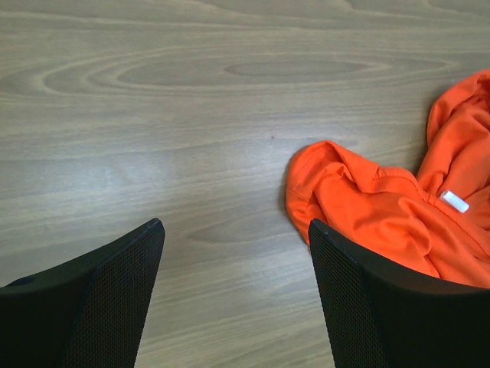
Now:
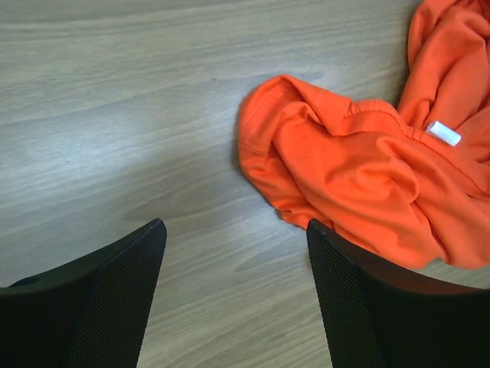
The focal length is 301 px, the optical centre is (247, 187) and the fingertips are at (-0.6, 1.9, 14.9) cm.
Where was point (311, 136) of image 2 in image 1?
[345, 191]
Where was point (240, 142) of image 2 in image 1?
[288, 188]
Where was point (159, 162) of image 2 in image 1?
[223, 195]
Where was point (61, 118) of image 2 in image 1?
[157, 153]
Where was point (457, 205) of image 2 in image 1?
[464, 263]
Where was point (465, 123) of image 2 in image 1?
[473, 195]
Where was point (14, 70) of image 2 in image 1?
[131, 115]
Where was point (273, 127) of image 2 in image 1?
[316, 180]
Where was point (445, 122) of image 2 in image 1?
[456, 192]
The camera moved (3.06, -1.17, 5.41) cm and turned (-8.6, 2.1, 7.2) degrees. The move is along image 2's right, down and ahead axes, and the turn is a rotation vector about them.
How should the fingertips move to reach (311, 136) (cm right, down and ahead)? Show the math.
Same point in image 1: (345, 191)
Lens distortion: small
With the camera's turn undone = (345, 191) rotated by (8.6, -2.1, -7.2) degrees = (331, 134)
Shift in x = 331 − 311 = 20 px
Pixels from centre = 331 − 247 = 84 px
Depth = (focal length × move right − pixels from centre × move ahead) / shift = (301 × 3.06 − 84 × 5.41) / 20 = (921.06 − 454.44) / 20 = 466.62 / 20 = 23.3 cm
Right of the camera = (x − centre x) × depth / focal length = (311 − 247) × 23.3 / 301 = 5.0 cm
Down from the camera = (y − centre y) × depth / focal length = (136 − 187) × 23.3 / 301 = -3.9 cm
Offset = (right, down, depth) − fingertips = (5.0, -3.9, 23.3) − (-0.6, 1.9, 14.9) = (5.6, -5.8, 8.4) cm
If I closed now, would that point be between the fingertips? no
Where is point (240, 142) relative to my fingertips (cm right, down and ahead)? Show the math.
Same point in image 1: (288, 188)
Lens distortion: small
With the camera's turn undone = (288, 188) rotated by (8.6, -2.1, -7.2) degrees = (274, 138)
Shift in x = 274 − 240 = 34 px
Pixels from centre = 274 − 247 = 27 px
Depth = (focal length × move right − pixels from centre × move ahead) / shift = (301 × 3.06 − 27 × 5.41) / 34 = (921.06 − 146.07) / 34 = 774.99 / 34 = 22.8 cm
Right of the camera = (x − centre x) × depth / focal length = (240 − 247) × 22.8 / 301 = -0.5 cm
Down from the camera = (y − centre y) × depth / focal length = (142 − 187) × 22.8 / 301 = -3.4 cm
Offset = (right, down, depth) − fingertips = (-0.5, -3.4, 22.8) − (-0.6, 1.9, 14.9) = (0.1, -5.3, 7.9) cm
If I closed now, would that point be between the fingertips? no
